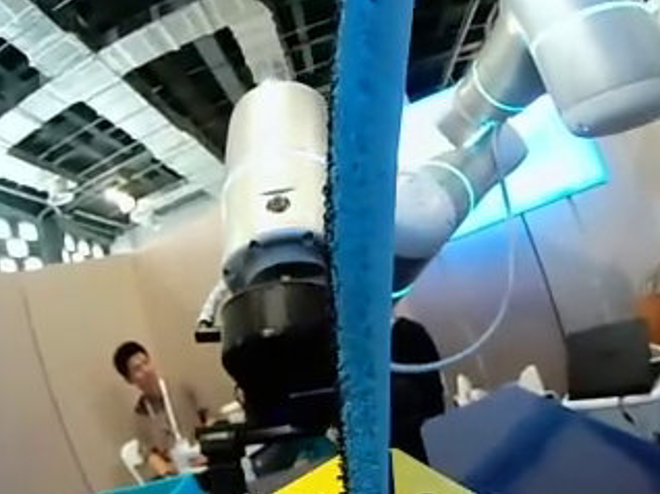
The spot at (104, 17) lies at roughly 4547 mm from the camera.
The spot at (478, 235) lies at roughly 2000 mm from the camera.
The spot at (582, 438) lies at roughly 526 mm from the camera.
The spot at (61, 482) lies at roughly 1814 mm from the camera.
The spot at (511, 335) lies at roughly 1996 mm from the camera.
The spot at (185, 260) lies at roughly 2532 mm from the camera.
